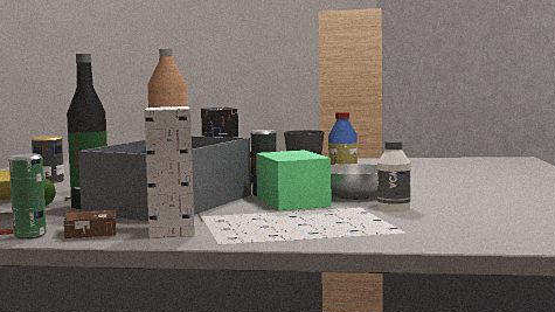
Camera distance of the box at pixel 90,223? Use a full sentence.
The camera is separated from the box at pixel 90,223 by 113.8 cm.
Compared with the bowl at pixel 354,182, is the can at pixel 50,156 closer to the camera?
no
Depth-wise, pixel 57,152 or pixel 78,233: which comes first? Use a full sentence.
Out of pixel 57,152 and pixel 78,233, closest to the camera is pixel 78,233.
Work out how far pixel 15,174 is from the camera's viewpoint. Tell me briefly.
Pixel 15,174 is at a depth of 111.3 cm.
What's the distance to pixel 131,184 from the camera position? Tell me briefly.
Measured from the camera, pixel 131,184 is 126.0 cm away.
How much distance separates the camera from pixel 42,153? Use a full sentence.
The estimated depth of pixel 42,153 from the camera is 167.1 cm.
distance from camera to pixel 179,129? Tell me briefly.
The camera is separated from pixel 179,129 by 111.8 cm.
What's the 3D distance the bowl at pixel 354,182 to the can at pixel 50,156? Use a full sentence.
The bowl at pixel 354,182 and the can at pixel 50,156 sit about 74.4 cm from each other.
